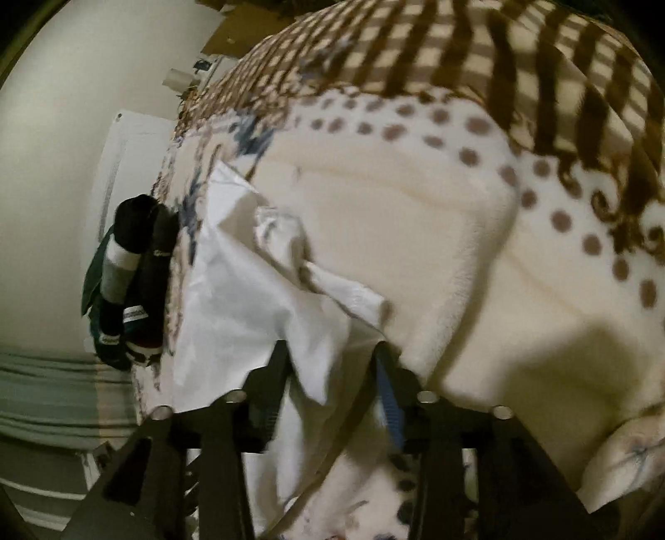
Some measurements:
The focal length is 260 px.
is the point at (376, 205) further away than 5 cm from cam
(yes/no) yes
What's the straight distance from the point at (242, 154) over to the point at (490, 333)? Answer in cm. roughly 26.0 cm
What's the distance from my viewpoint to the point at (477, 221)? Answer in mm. roughly 88 mm
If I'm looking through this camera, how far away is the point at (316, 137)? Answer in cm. roughly 15.3 cm
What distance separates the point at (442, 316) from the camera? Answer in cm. roughly 9.7 cm
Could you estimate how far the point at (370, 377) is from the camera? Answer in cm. roughly 12.2 cm
